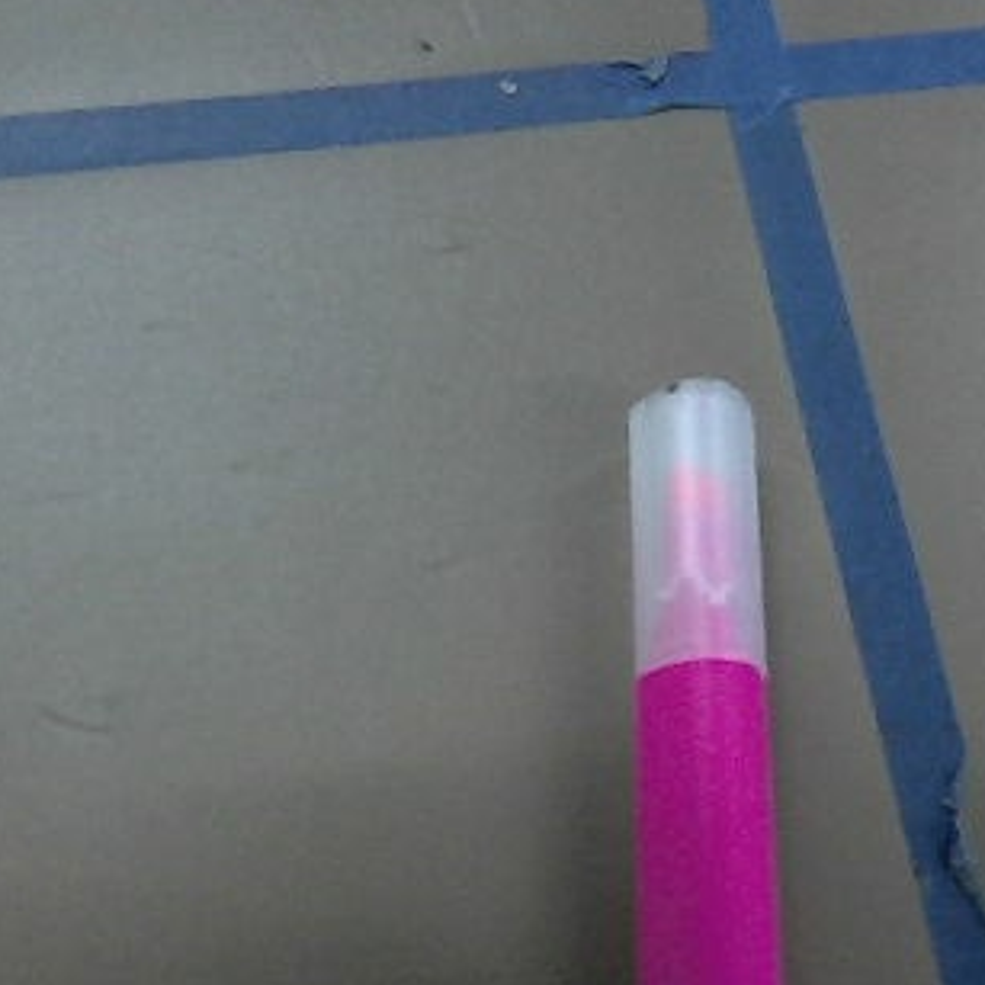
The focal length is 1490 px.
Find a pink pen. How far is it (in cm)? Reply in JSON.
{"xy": [707, 781], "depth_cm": 15.8}
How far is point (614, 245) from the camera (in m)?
0.202
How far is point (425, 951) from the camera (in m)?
0.167
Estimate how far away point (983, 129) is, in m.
0.213
